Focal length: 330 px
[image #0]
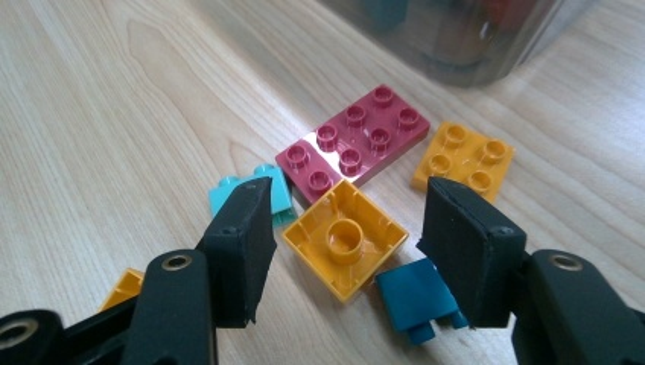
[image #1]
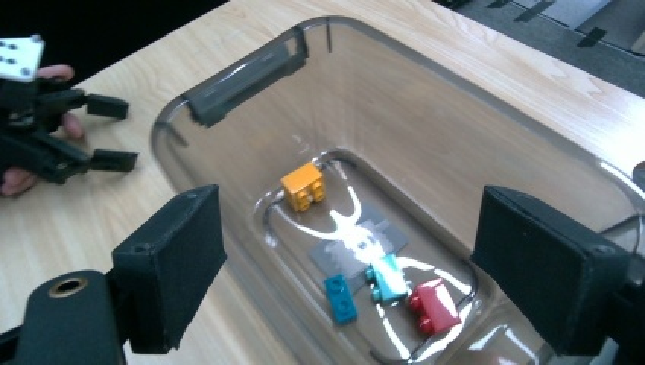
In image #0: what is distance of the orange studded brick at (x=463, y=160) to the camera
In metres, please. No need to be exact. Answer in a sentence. The orange studded brick at (x=463, y=160) sits 0.14 meters from the camera.
